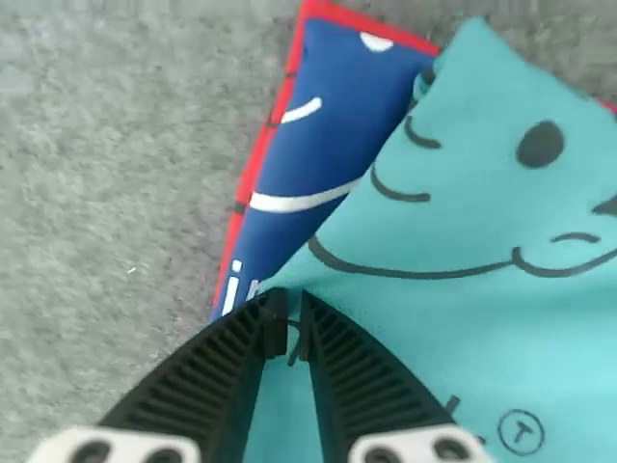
- dist the spot at x=41, y=217 to the blue shirt at x=329, y=145: 103 millimeters
- dist the spot at x=515, y=154 to the spot at x=74, y=369: 171 millimeters
- dist the spot at x=382, y=174 to the spot at x=64, y=190: 106 millimeters
- dist the spot at x=73, y=281 to the spot at x=3, y=355: 44 millimeters
- the blue shirt at x=329, y=145 distance from viewpoint: 117 millimeters
- camera-to-spot at x=41, y=217 distance: 148 millimeters
